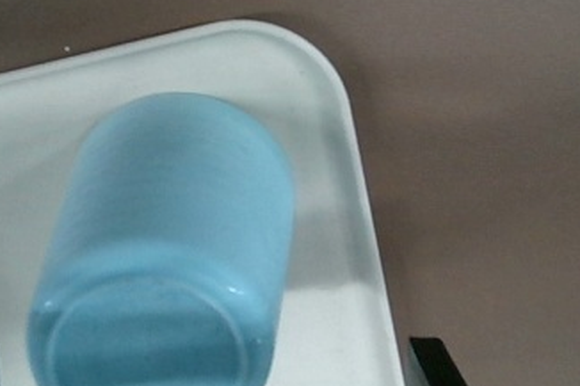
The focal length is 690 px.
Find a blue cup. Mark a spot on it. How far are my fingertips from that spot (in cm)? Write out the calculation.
Where the fingertips would meet: at (206, 353), depth ≈ 16.4 cm
Blue cup: at (164, 269), depth ≈ 14.3 cm
Ahead = object depth − fingertip depth = 14.3 − 16.4 = -2.1 cm
Right of the fingertips ≈ -0.7 cm
Down from the fingertips ≈ -2.6 cm
Distance = √(ahead² + right² + down²) = √((-2.1)² + (-0.7)² + (-2.6)²) = 3.4 cm
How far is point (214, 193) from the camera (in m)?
0.172
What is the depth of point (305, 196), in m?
0.232
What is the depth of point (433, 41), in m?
0.220
